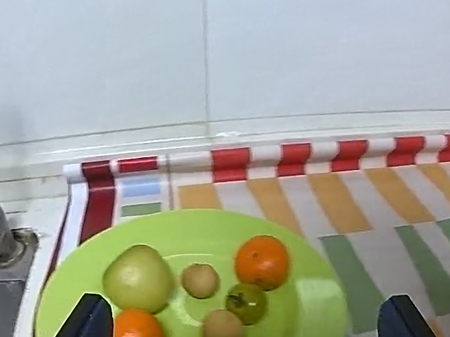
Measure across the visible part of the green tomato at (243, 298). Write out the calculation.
Actual span ~ 3.0 cm
Opposite edges: (231, 288), (263, 316)
Apparent span = sqrt((263 - 231)**2 + (316 - 288)**2) = 43 px
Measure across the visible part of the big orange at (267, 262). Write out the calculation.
Actual span ~ 4.1 cm
Opposite edges: (236, 251), (289, 270)
Apparent span = sqrt((289 - 236)**2 + (270 - 251)**2) = 56 px
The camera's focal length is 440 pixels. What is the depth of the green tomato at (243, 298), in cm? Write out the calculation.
Distance from the camera = focal length * actual span / apparent span = 440 * 3.0 / 43 = 30.7 cm
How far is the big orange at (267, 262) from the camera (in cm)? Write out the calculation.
Distance from the camera = focal length * actual span / apparent span = 440 * 4.1 / 56 = 32.2 cm
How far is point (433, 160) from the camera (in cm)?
51.3
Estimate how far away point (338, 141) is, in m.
0.475
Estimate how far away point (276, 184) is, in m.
0.471
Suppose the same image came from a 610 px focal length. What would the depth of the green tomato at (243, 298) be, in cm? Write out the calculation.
Distance from the camera = focal length * actual span / apparent span = 610 * 3.0 / 43 = 42.6 cm
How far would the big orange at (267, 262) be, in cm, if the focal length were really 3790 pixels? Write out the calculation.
Distance from the camera = focal length * actual span / apparent span = 3790 * 4.1 / 56 = 277.5 cm
